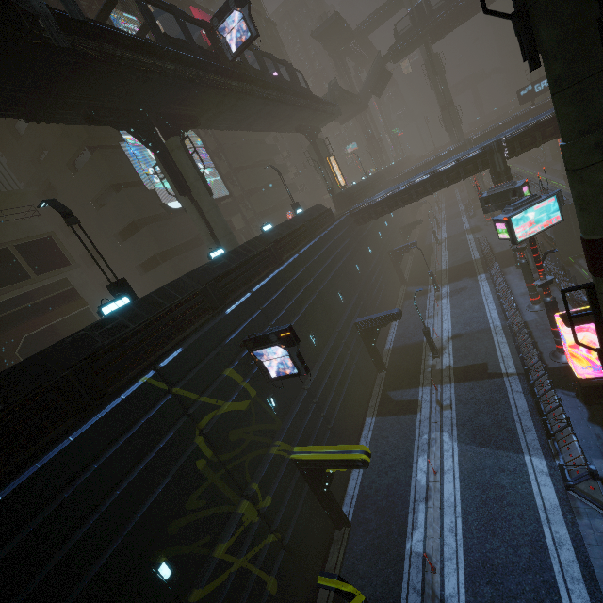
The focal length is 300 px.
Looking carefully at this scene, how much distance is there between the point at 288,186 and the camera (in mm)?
44719

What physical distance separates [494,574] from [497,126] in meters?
55.2

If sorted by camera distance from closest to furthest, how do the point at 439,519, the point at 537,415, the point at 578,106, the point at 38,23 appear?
the point at 578,106
the point at 38,23
the point at 439,519
the point at 537,415

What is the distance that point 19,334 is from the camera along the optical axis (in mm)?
18781

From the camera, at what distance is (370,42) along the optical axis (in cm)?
7400

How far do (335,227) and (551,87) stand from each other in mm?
19414

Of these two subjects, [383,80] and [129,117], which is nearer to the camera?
[129,117]

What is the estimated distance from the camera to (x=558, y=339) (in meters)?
17.1

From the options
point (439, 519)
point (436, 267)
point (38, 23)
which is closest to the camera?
point (38, 23)

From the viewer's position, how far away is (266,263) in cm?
1714

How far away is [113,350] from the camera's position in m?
9.53

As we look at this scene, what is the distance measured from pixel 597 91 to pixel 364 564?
57.1ft

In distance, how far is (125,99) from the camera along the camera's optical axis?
15516mm

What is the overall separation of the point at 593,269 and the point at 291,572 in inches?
583

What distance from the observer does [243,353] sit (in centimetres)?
1308

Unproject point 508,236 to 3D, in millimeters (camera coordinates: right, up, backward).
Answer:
(10493, 3274, -15297)

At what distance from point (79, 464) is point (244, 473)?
5880mm

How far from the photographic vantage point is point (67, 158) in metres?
23.2

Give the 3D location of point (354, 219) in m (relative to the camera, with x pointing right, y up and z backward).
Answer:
(5.35, 8.29, -30.33)

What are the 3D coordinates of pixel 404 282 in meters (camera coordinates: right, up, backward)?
(13.38, 2.50, -39.09)

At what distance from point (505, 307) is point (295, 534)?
2224 cm

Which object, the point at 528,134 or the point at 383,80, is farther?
the point at 383,80

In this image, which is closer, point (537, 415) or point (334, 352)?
point (537, 415)
